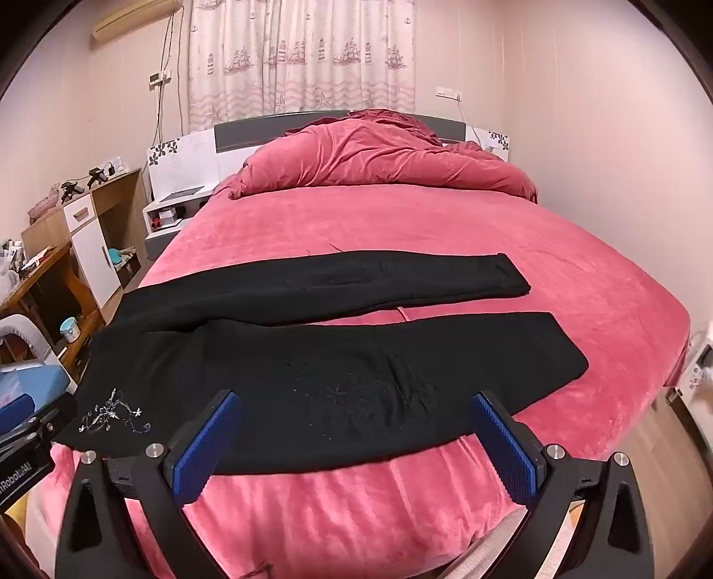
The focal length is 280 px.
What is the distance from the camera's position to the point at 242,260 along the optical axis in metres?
0.582

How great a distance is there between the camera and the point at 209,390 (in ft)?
0.999

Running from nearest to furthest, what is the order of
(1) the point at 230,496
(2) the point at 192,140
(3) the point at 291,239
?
1. (1) the point at 230,496
2. (3) the point at 291,239
3. (2) the point at 192,140

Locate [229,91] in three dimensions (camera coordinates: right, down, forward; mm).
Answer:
(-878, -1550, 1311)

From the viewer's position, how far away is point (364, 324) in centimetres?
39.5

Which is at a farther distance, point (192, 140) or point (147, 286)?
point (192, 140)

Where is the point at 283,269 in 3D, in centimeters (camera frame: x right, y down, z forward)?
(-13.8, -8.0, 52.2)

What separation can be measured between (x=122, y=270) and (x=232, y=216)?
1.314 m

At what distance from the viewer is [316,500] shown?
0.213m

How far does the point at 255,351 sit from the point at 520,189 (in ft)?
5.447

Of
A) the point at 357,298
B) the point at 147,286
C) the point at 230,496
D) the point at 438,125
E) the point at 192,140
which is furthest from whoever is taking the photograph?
the point at 438,125

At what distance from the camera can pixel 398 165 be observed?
1.170 m

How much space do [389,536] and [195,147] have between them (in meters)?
2.203

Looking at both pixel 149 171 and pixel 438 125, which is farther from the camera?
pixel 438 125

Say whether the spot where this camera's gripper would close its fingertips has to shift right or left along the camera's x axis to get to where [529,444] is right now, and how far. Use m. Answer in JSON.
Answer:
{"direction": "right", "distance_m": 0.055}

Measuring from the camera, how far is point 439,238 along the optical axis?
2.215 ft

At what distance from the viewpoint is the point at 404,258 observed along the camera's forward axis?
538mm

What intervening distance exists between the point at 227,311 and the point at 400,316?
0.887 ft

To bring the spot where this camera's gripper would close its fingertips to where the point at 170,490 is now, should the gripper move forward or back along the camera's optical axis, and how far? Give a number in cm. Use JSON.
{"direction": "back", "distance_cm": 8.1}

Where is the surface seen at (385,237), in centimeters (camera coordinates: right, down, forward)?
(7.8, -18.5, 67.0)

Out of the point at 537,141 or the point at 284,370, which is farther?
the point at 537,141

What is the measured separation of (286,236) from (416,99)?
1.912 metres

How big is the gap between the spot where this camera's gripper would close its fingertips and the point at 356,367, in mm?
218

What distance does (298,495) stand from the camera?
0.710 ft

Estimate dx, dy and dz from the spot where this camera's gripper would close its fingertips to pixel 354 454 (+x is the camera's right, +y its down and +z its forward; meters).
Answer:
(-0.001, 0.111, 0.124)

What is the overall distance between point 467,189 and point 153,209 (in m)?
1.991

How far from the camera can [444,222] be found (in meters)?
0.781
